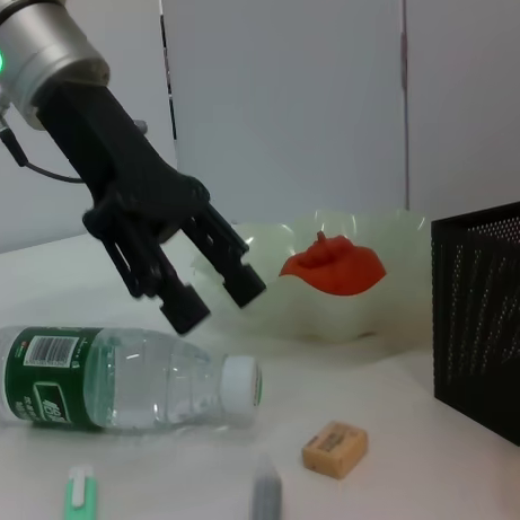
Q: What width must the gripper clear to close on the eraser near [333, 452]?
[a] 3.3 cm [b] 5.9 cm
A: a
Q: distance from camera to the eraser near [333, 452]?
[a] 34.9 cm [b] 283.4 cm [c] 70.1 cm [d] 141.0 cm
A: a
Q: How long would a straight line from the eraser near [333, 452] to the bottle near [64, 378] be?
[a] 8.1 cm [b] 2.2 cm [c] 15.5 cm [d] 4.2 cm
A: c
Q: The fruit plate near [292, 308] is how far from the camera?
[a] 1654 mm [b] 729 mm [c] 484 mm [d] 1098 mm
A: c
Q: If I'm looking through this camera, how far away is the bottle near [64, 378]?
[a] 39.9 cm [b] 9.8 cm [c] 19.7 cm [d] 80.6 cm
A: a
